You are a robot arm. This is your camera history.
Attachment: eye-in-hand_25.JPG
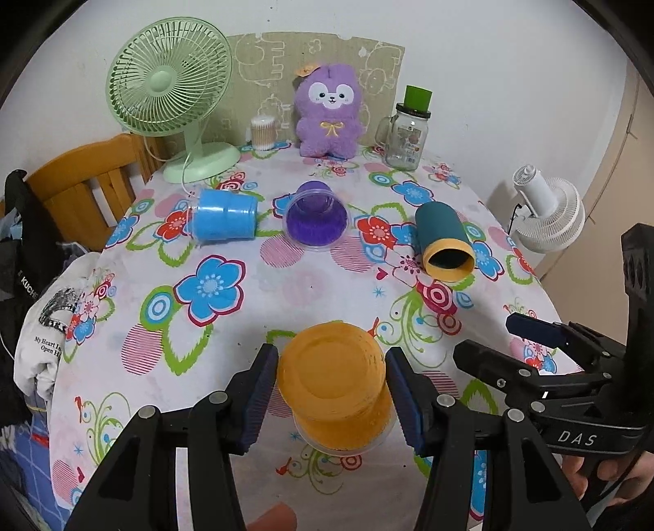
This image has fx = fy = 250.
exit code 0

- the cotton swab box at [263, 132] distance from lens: 18.0 inches
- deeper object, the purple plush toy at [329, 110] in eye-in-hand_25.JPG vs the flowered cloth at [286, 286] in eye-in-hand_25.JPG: The purple plush toy
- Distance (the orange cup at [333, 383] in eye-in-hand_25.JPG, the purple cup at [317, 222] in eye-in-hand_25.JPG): 10.0 inches
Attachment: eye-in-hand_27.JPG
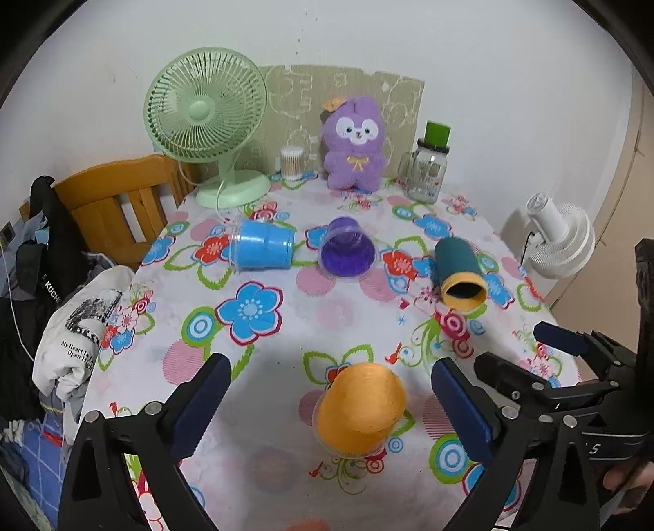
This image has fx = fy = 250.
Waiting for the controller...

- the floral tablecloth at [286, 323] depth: 11.3 inches
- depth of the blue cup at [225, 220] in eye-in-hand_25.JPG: 10.3 inches
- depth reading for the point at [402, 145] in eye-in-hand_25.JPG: 17.0 inches
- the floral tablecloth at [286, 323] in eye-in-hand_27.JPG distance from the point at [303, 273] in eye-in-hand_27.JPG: 3.4 inches
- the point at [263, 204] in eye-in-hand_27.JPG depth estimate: 18.7 inches
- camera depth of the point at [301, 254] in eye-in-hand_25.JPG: 11.6 inches
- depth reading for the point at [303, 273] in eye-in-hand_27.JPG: 13.6 inches
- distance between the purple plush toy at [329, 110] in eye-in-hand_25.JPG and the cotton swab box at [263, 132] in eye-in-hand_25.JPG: 6.0 inches
